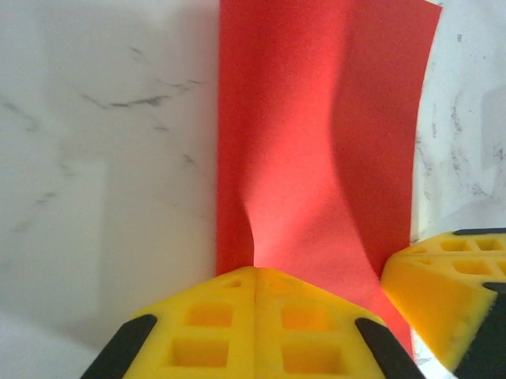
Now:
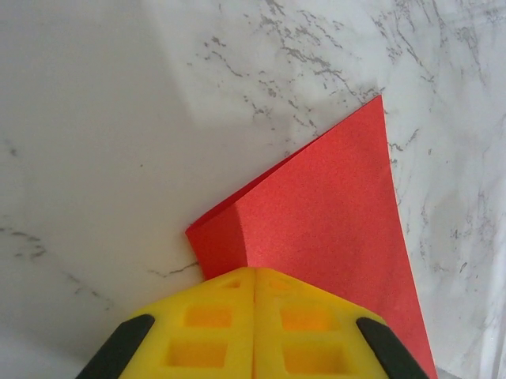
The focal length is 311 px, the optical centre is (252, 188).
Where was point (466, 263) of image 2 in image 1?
out of view
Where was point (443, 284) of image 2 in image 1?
[486, 212]
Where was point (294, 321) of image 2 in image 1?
moved
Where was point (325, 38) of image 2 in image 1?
out of view
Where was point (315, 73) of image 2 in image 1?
out of view
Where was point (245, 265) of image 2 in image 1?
moved
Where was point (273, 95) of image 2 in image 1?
out of view
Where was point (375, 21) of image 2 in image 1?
out of view
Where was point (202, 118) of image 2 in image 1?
out of view
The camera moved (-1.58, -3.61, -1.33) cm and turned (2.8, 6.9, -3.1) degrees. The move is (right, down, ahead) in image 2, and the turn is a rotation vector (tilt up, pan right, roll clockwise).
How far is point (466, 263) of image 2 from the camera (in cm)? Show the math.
In image 1: out of view, so can't triangulate
Depth ≈ 24.1 cm
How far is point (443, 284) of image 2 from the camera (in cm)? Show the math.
In image 1: (486, 212)
Lens distortion: small
Without the rotation = (486, 212) rotated by (-2.8, -6.9, 3.1) degrees = (431, 236)
Parallax in y = 236 - 284 = -48 px
Pixels from centre = 236 - 188 = 48 px
Depth = (focal length * move down - pixels from centre * move ahead) / parallax = (311 * (-3.61) - 48 * (-1.33)) / (-48) = (-1122.71 - (-63.84)) / (-48) = -1058.87 / (-48) = 22.1 cm
